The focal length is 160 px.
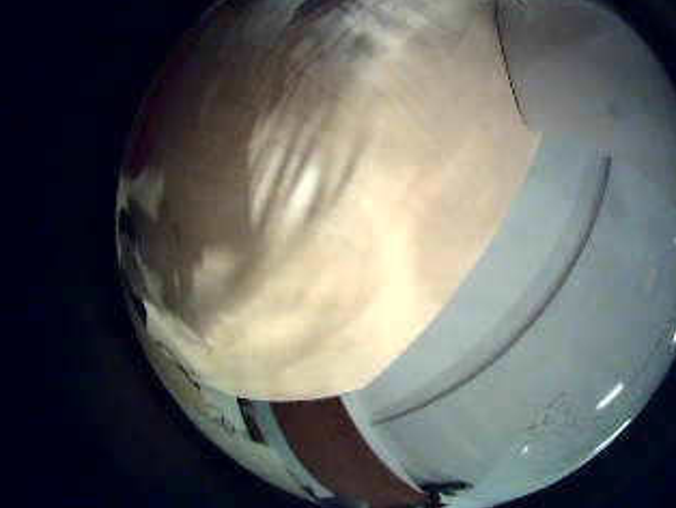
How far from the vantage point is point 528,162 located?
0.071 metres

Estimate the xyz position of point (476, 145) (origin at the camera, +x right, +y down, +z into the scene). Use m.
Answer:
(0.083, -0.069, 0.060)

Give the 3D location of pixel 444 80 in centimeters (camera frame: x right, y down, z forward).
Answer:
(4.2, -8.5, 3.7)

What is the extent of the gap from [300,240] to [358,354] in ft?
0.547

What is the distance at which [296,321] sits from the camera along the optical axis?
11.8 cm

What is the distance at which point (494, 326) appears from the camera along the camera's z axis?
1.295 feet

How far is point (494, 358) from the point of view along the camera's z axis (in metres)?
0.378

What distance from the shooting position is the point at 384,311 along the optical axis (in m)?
0.140

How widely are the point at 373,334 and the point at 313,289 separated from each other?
0.099 m

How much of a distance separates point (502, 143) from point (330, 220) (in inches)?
5.59

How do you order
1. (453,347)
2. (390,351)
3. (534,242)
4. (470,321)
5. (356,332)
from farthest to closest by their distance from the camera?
(453,347)
(470,321)
(534,242)
(390,351)
(356,332)

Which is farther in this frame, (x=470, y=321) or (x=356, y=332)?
(x=470, y=321)

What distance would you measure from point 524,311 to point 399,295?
59.6 cm

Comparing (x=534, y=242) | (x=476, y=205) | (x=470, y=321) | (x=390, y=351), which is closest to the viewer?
(x=476, y=205)

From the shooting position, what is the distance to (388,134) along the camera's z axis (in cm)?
5.6

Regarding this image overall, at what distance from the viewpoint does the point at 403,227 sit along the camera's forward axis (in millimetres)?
89

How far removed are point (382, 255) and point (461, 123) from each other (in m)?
0.095

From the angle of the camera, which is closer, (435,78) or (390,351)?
(435,78)

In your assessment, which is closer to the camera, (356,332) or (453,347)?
(356,332)

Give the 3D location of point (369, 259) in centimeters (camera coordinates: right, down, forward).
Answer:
(1.8, 0.3, 9.8)

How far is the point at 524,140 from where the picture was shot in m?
0.055

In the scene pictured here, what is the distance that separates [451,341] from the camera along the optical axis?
0.557 metres
